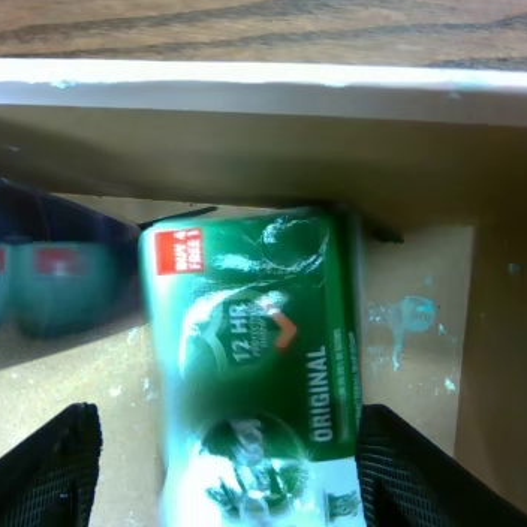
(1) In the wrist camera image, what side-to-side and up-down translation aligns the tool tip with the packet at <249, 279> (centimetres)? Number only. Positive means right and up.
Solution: (0.7, 1.3)
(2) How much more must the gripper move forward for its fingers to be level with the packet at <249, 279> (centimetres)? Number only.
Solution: 4.1
